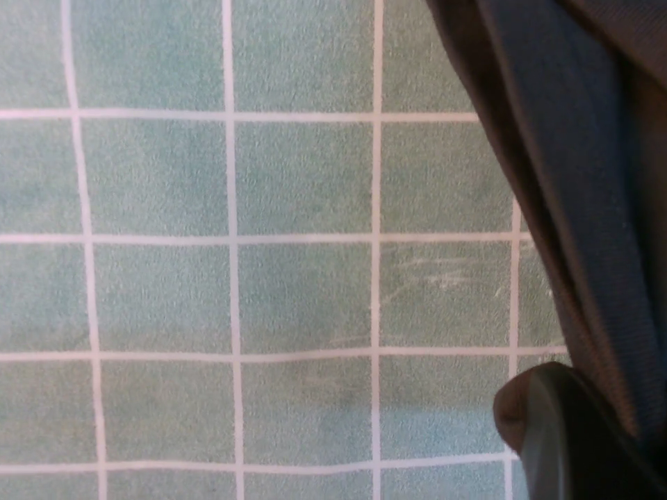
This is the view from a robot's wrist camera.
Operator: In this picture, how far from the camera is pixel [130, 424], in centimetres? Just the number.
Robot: 21.9
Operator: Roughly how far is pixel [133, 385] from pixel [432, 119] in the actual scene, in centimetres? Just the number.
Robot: 13.5
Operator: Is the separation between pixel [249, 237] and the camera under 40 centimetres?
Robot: Yes
